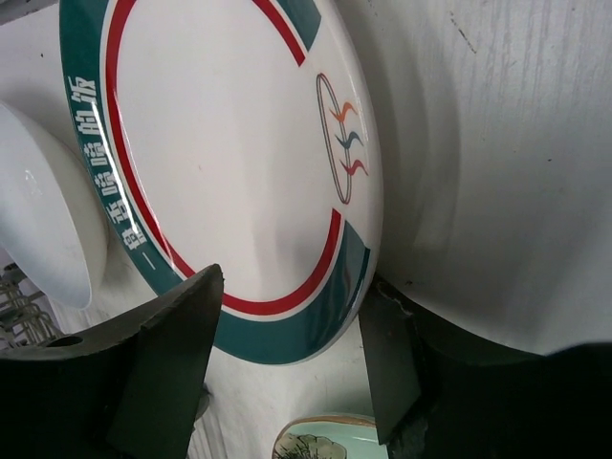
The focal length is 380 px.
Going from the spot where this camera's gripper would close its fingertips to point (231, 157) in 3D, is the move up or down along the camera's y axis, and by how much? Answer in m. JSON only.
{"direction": "up", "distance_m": 0.051}

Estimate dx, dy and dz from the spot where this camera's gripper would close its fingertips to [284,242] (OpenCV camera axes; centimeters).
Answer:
(-0.3, -1.3, 1.2)

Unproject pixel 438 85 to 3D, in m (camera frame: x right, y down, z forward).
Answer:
(0.037, -0.042, 0.104)

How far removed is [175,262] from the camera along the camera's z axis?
22.4cm

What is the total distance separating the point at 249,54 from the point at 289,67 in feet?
0.070

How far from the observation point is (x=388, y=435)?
100 mm

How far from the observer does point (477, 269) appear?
116 mm

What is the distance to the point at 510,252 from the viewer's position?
0.108 m

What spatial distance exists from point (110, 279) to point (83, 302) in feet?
0.116

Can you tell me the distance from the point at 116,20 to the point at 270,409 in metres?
0.235

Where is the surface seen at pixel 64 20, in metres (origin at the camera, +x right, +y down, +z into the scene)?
(-0.117, -0.104, 0.179)

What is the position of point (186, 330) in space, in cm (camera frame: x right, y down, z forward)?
(-3.3, 2.6, 10.2)

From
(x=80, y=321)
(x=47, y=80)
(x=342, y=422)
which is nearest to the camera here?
(x=342, y=422)

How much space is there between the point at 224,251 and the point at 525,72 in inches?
5.95

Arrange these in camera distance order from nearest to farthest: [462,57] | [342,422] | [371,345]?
[462,57]
[371,345]
[342,422]

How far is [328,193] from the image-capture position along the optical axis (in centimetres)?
13.3

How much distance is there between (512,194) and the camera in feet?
0.335

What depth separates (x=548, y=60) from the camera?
8.6cm

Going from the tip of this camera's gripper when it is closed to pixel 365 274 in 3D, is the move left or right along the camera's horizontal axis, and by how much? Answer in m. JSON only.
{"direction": "right", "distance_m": 0.024}

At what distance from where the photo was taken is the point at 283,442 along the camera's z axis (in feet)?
0.649

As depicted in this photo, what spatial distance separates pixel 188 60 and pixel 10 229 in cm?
41.9

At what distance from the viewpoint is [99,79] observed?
0.650 feet

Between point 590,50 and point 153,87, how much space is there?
175 mm

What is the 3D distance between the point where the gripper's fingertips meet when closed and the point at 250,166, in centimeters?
5.0

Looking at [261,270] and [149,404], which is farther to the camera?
[261,270]

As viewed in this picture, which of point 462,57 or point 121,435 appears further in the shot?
point 462,57

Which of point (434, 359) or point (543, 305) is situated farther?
point (543, 305)
